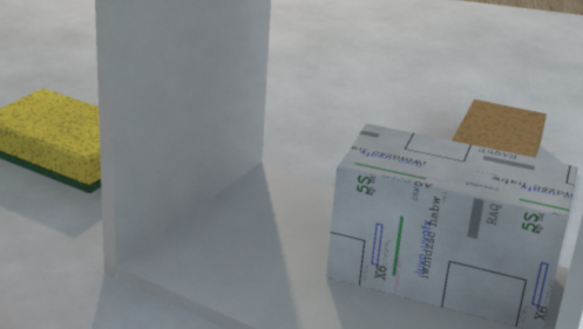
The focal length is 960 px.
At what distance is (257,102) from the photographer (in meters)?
0.658

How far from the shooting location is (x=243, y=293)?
0.551 meters

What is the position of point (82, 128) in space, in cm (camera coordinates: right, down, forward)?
(-14.9, -2.6, 67.7)

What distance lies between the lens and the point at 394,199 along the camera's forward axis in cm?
53.1

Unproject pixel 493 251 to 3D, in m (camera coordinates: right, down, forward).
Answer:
(0.108, 0.047, 0.525)

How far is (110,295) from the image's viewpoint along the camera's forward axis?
556 mm

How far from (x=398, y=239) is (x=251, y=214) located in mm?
121

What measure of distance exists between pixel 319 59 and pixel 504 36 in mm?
205

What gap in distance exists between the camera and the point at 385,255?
21.63 inches

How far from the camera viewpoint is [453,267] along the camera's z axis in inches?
21.17

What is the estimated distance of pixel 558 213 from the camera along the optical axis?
504 millimetres

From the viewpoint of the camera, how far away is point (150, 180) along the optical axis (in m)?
0.571

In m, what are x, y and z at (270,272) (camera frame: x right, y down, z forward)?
(-0.013, 0.064, 0.571)

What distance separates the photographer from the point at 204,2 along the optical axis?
564mm
